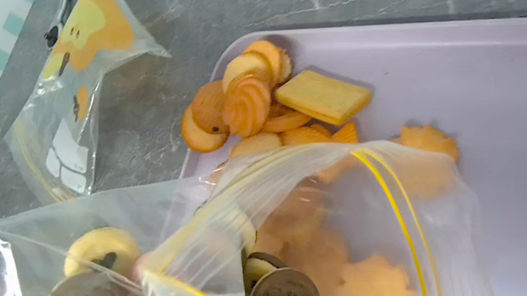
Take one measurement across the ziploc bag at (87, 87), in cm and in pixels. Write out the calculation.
True size ≈ 20.3 cm
Opposite edges: (29, 185), (132, 13)
Size in pixels = sqrt((132 - 29)^2 + (185 - 13)^2) = 200 px
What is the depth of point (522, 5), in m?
0.242
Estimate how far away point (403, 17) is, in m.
0.281
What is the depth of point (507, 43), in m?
0.236
